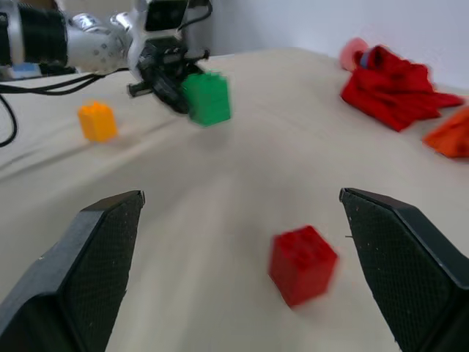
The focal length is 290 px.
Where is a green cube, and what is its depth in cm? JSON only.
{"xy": [206, 89], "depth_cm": 28.8}
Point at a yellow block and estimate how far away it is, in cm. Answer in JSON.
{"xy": [97, 116], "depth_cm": 35.7}
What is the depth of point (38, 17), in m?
0.279
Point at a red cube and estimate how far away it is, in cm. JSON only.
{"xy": [303, 259], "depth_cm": 17.4}
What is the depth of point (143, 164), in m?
0.331
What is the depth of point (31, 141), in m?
0.376
